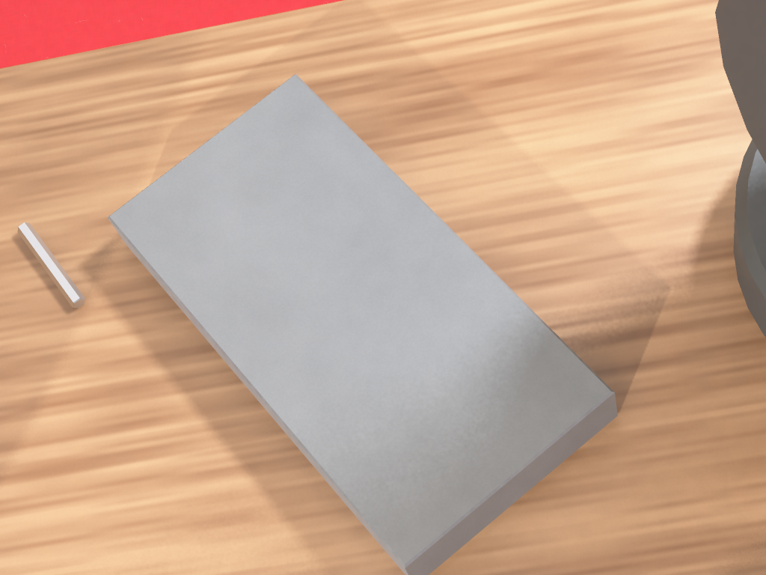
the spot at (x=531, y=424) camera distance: 0.529 metres
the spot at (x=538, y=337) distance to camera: 0.543 metres
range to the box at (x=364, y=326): 0.557 metres
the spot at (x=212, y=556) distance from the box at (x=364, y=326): 0.096 metres
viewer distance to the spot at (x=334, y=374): 0.550 metres
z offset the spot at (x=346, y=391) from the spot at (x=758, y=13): 0.110 metres
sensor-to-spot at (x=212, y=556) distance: 0.552 metres
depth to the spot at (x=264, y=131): 0.602 metres
